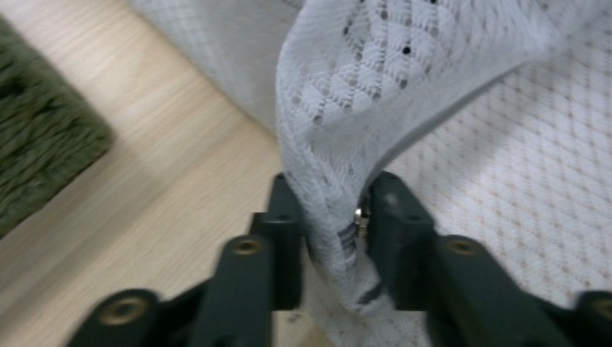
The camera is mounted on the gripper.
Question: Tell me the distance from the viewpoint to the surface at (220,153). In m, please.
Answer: 0.137 meters.

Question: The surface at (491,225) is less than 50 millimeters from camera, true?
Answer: Nope.

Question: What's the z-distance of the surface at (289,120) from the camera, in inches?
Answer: 3.4 inches.

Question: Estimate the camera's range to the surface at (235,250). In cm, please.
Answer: 6.8 centimeters.

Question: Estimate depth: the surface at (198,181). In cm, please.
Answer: 13.1 centimeters.

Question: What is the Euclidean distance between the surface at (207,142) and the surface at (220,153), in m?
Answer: 0.008 meters.

